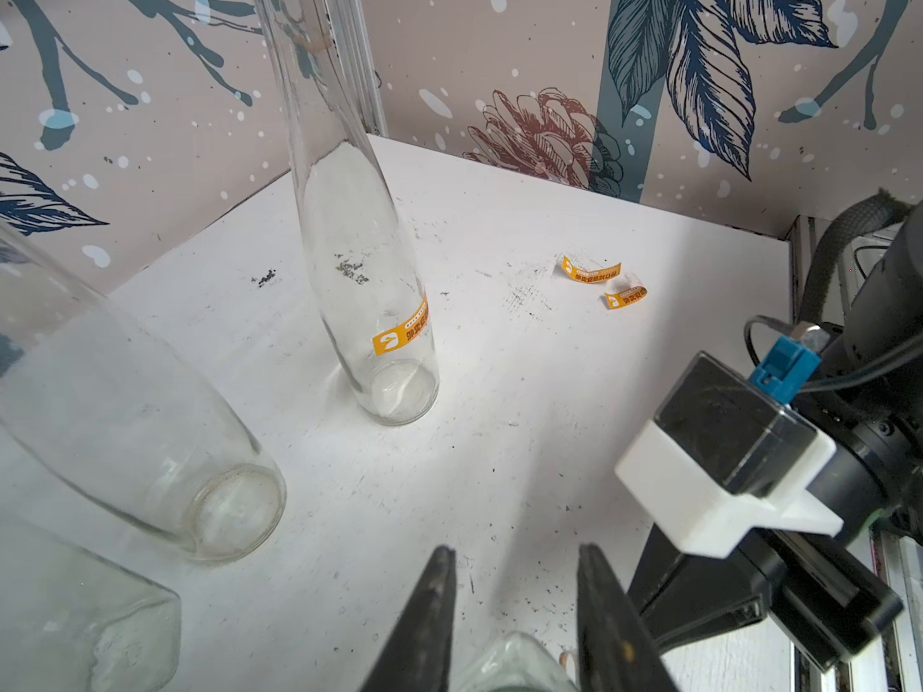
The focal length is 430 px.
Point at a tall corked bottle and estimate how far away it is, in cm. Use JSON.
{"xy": [368, 287], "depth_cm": 27.2}
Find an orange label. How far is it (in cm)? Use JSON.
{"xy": [401, 334], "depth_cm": 30.1}
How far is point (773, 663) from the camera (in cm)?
27.4
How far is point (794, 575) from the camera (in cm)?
16.7
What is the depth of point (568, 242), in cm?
55.3
